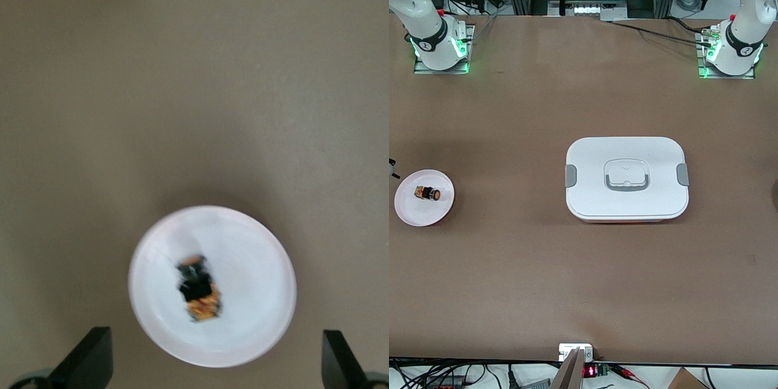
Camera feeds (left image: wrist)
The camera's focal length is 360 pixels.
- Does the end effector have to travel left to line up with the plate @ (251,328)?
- no
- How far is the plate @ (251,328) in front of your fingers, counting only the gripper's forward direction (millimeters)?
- 228 mm
